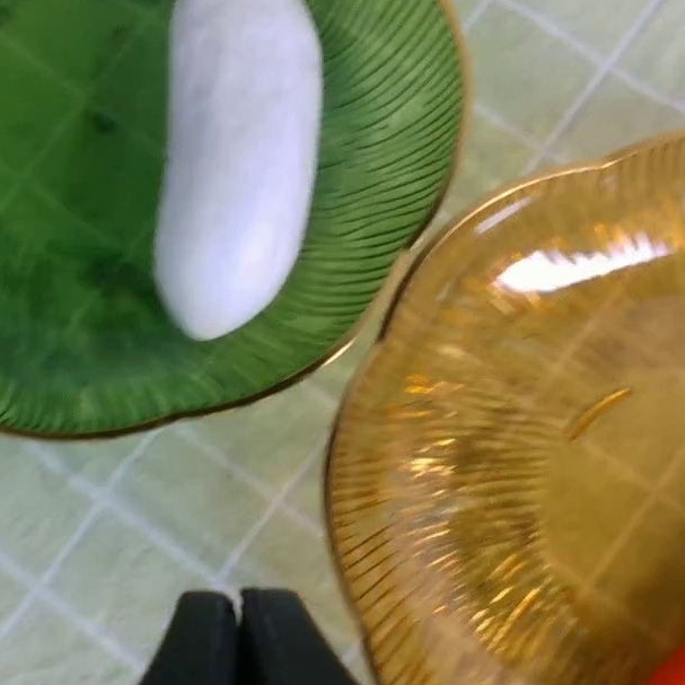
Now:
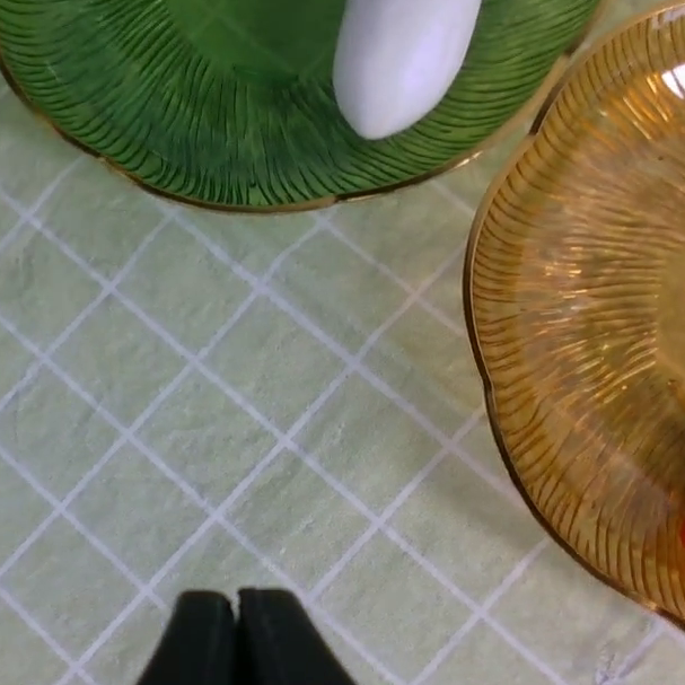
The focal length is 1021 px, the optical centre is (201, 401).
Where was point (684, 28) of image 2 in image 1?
[548, 202]
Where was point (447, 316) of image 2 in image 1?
[314, 524]
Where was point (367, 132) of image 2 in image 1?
[199, 334]
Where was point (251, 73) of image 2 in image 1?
[74, 246]
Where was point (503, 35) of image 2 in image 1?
[350, 205]
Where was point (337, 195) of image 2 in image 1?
[172, 410]
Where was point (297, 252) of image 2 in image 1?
[140, 459]
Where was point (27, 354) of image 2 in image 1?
out of view
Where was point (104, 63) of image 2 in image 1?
out of view
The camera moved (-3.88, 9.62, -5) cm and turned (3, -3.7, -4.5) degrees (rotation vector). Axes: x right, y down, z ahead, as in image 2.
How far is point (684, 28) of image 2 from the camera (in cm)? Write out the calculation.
In image 1: (548, 202)
Lens distortion: small
Without the rotation = (548, 202) rotated by (-3, 3.7, 4.5) degrees = (633, 284)
Disparity in y = 284 − 28 = 256 px
Pixels from centre = 284 − 401 = -117 px
Depth = (focal length × move down − pixels from centre × move ahead) / disparity = (1021 × 9.62 − (-117) × (-5)) / 256 = (9822.02 − 585) / 256 = 9237.02 / 256 = 36.1 cm
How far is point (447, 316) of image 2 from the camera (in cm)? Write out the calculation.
In image 1: (314, 524)
Lens distortion: small
Without the rotation = (314, 524) rotated by (-3, 3.7, 4.5) degrees = (370, 591)
Disparity in y = 591 − 316 = 275 px
Pixels from centre = 591 − 401 = 190 px
Depth = (focal length × move down − pixels from centre × move ahead) / disparity = (1021 × 9.62 − 190 × (-5)) / 275 = (9822.02 − (-950)) / 275 = 10772.02 / 275 = 39.2 cm
